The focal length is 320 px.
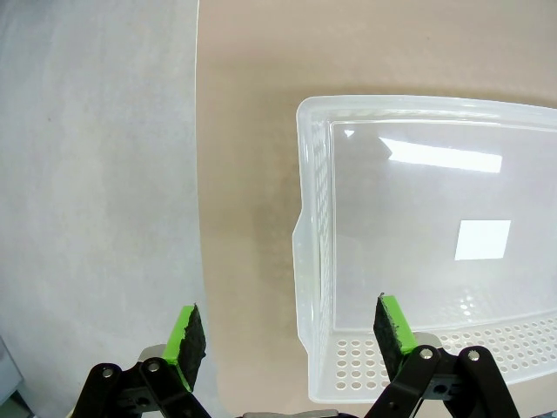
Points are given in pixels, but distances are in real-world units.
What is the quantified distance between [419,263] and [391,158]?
9.0 cm

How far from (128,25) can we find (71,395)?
9.715ft

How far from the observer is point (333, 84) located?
207 mm

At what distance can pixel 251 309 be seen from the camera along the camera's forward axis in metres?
0.28

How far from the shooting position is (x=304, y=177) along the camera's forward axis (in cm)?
15.9

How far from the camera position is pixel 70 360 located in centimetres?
186.5

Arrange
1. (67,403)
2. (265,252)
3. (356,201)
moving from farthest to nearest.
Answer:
(67,403) → (265,252) → (356,201)

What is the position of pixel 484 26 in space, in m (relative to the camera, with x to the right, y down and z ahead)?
(0.153, -0.138, 0.167)

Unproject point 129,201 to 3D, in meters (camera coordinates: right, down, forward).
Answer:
(-0.669, -0.053, 1.308)

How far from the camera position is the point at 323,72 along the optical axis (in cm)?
20.6

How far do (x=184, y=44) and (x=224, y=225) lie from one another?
1075mm

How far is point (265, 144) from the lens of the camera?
229 mm

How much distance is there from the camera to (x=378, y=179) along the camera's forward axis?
0.22m

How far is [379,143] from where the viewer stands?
0.21 metres

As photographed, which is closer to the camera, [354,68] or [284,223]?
[354,68]

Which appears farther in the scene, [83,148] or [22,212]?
[22,212]

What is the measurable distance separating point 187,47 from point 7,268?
2.06 meters

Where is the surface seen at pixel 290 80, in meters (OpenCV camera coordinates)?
(0.009, -0.095, 0.211)

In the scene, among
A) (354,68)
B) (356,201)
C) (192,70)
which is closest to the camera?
(354,68)

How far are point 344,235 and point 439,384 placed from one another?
0.16 m

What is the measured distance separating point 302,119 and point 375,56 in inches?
3.83

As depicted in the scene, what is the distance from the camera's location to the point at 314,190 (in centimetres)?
16.3
